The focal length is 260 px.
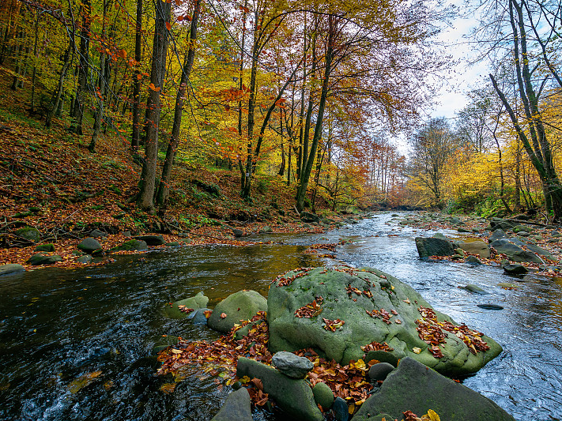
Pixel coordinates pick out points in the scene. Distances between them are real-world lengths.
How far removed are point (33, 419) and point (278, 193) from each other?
1956 centimetres

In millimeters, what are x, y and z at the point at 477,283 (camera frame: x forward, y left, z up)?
(5832, -4442, -1653)

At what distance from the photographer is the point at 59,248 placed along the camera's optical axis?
23.3 ft

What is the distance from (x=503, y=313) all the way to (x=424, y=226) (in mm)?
14289

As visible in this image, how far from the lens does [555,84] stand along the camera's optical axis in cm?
1184

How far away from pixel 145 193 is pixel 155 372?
8.62 m

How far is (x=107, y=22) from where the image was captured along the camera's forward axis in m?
13.6

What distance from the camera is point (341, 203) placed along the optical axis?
90.5 ft

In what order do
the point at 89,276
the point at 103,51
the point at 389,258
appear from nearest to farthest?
the point at 103,51 < the point at 89,276 < the point at 389,258

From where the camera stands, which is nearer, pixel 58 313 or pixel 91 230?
pixel 58 313

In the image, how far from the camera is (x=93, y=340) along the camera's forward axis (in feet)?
11.1

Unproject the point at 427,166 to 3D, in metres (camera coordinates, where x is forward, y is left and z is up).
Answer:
(32.81, -18.50, 5.60)

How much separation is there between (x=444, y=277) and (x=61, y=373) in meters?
7.28

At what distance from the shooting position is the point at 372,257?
838cm

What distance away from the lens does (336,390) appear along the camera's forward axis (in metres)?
2.50

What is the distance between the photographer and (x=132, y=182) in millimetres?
12056

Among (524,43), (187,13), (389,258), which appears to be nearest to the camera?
(187,13)

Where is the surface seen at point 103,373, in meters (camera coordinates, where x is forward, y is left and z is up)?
(2.84, 1.87, -1.72)

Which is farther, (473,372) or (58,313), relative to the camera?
(58,313)

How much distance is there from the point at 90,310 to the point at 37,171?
8.15 m

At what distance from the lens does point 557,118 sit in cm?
1332

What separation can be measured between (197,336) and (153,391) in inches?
40.5

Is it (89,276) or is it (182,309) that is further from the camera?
(89,276)
